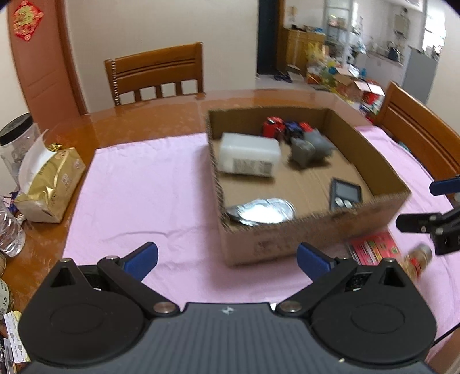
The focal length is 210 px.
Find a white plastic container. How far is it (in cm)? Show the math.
Position in the image: (248, 153)
Edges: (218, 152), (280, 159)
Size in the image = sqrt((280 - 218)^2 + (159 - 152)^2) = 62 px
Real size: about 8.2 cm
Depth = focal length * real size / size in the image = 210 * 8.2 / 62 = 27.8 cm
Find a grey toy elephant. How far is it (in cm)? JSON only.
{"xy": [309, 146], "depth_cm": 30.0}
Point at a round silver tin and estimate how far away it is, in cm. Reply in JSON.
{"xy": [261, 211], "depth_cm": 25.3}
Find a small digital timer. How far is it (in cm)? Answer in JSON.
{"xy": [345, 194], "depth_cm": 27.1}
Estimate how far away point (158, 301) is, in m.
0.061
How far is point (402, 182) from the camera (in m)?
0.217
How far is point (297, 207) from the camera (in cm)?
26.8
